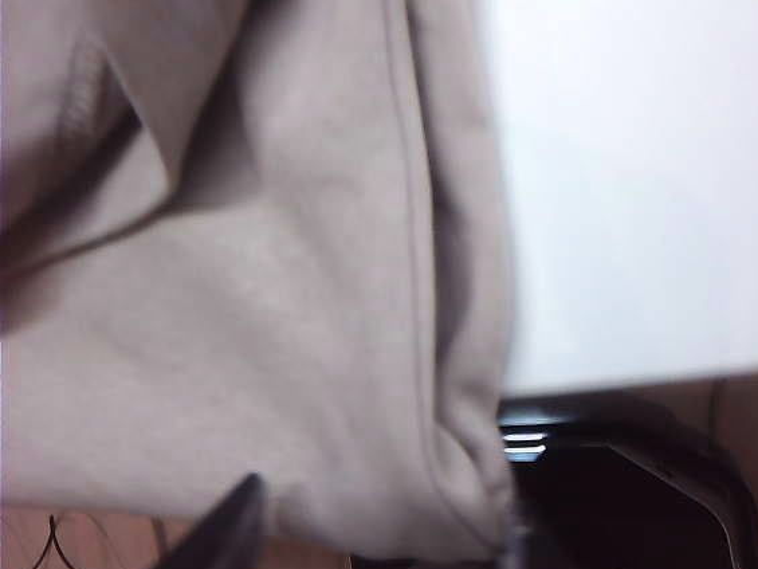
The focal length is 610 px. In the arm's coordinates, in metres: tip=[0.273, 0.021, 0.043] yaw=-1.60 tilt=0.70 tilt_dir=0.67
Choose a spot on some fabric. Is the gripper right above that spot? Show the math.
Fabric: at (255, 255)
Spot straight below the gripper: (380, 491)
Gap right in the image ≈ -0.029 m
Gap up in the image ≈ 0.036 m
Image right, in the arm's axes = (cos(yaw), sin(yaw)) = (cos(-1.60), sin(-1.60)) = (-0.029, -1.000)
Image up, in the arm's axes = (-sin(yaw), cos(yaw)) = (1.000, -0.029)
Move = gap right × image right + gap up × image up = -0.029 × (-0.029, -1.000) + 0.036 × (1.000, -0.029) = (0.037, 0.028) m
Goal = tip + move = (0.273, 0.021) + (0.037, 0.028) = (0.310, 0.049) m
Length of the move = √(0.037² + 0.028²) = 0.046 m
Lined up (within 0.02 m)? 0.046 ≥ 0.02, so no
